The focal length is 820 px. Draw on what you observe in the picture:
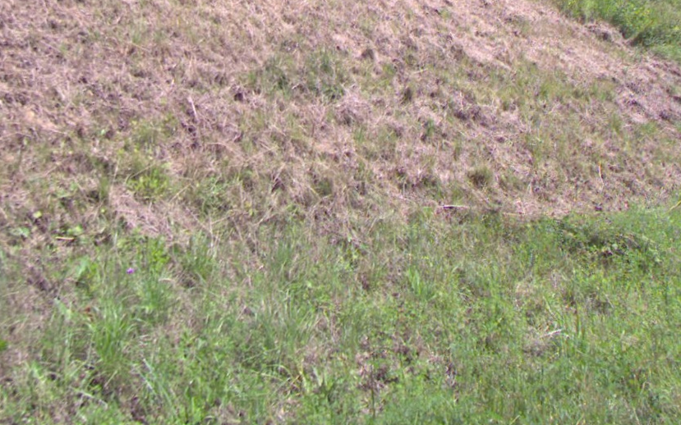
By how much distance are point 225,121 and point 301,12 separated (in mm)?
2116

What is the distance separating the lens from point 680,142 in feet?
28.7

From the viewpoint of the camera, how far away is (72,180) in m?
3.90

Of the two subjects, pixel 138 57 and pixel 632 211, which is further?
pixel 632 211

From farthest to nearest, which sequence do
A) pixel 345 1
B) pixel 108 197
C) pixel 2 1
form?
pixel 345 1
pixel 2 1
pixel 108 197

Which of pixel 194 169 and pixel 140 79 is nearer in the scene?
pixel 194 169

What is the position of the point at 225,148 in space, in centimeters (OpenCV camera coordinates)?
(-66, -35, 464)

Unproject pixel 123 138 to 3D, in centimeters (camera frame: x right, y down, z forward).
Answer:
(-117, -38, 430)

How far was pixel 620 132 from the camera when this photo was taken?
8040 mm

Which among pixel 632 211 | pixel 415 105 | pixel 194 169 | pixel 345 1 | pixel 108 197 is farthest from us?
pixel 345 1

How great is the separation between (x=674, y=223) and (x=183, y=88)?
394 cm

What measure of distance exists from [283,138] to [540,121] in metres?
3.20

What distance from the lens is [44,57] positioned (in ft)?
14.9

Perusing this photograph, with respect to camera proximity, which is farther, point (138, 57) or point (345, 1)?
point (345, 1)

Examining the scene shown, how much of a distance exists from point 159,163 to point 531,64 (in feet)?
17.1

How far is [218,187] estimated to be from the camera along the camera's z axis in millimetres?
4384

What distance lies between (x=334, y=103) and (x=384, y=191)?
858 millimetres

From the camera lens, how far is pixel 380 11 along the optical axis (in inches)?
299

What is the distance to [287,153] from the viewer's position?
16.3 feet

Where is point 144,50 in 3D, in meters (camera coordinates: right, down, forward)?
(-1.26, -0.99, 5.08)

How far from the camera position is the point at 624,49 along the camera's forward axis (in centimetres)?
1085

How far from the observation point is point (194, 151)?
181 inches

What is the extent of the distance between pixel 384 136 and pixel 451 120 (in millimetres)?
1010
